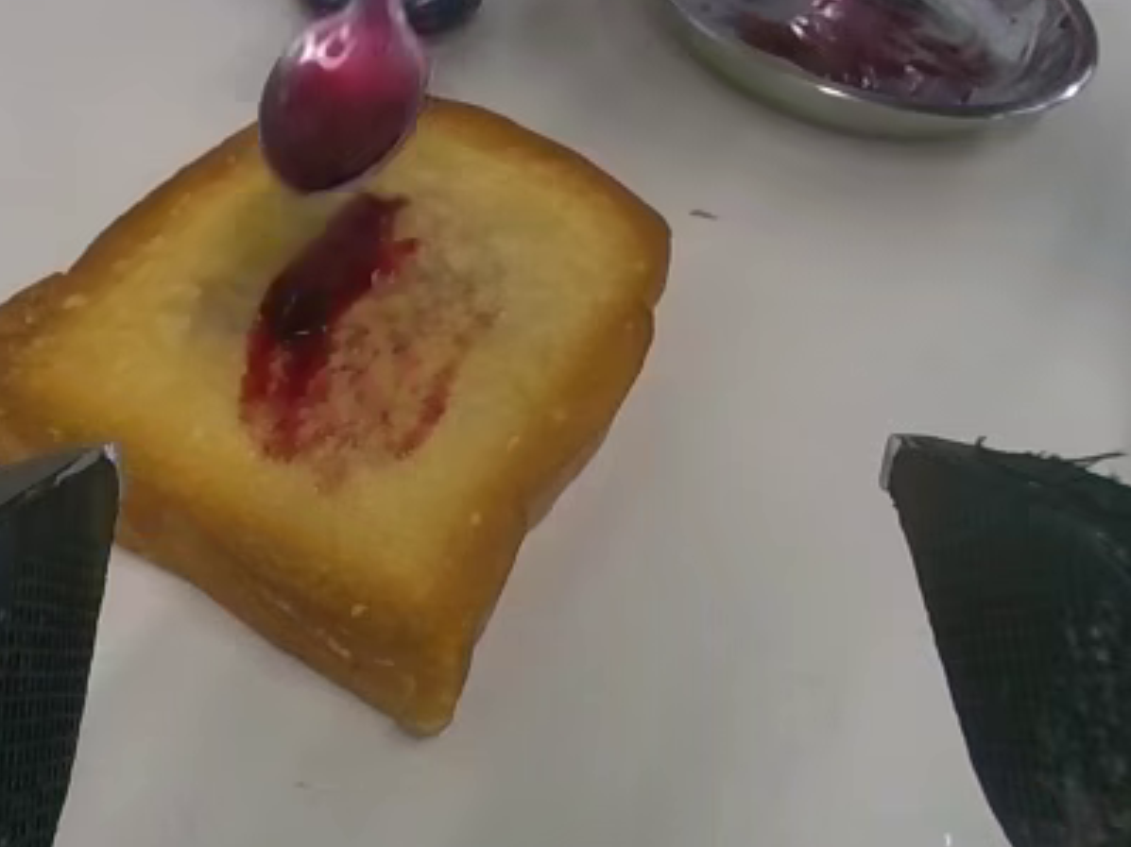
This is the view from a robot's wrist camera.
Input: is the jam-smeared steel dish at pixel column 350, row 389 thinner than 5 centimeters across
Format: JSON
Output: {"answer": false}
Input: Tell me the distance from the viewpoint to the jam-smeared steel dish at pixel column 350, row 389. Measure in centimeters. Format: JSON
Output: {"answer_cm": 20.8}
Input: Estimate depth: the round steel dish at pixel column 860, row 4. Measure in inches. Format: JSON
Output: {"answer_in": 14.0}
